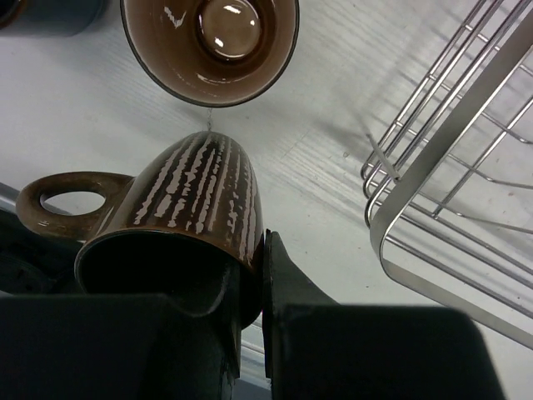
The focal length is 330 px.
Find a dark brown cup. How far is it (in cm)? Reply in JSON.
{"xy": [175, 220], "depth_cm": 10.3}
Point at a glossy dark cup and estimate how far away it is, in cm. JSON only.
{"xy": [22, 17], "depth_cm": 12.9}
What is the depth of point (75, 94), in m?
0.210
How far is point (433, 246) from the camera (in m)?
0.265
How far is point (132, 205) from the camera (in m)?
0.109
